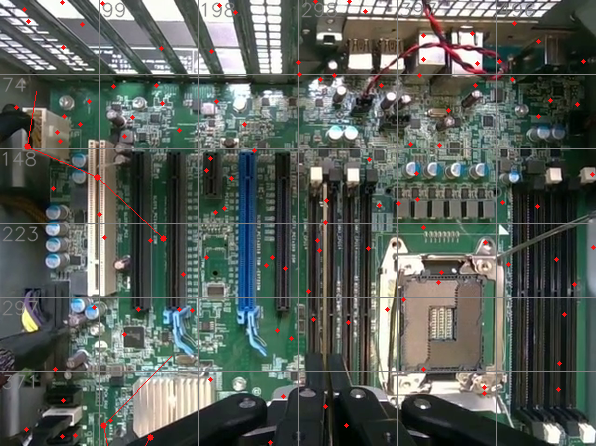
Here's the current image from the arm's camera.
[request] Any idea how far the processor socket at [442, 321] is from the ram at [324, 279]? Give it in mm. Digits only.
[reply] 77
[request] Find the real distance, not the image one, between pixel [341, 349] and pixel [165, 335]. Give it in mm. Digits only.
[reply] 104
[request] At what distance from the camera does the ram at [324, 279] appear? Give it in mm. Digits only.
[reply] 213
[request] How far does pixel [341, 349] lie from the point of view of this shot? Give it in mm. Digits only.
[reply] 217
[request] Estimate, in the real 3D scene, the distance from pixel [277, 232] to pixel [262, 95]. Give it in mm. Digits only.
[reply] 82
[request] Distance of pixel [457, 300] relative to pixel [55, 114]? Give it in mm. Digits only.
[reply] 262
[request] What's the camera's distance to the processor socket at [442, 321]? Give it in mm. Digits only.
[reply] 220
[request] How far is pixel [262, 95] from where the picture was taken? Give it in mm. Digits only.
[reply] 217
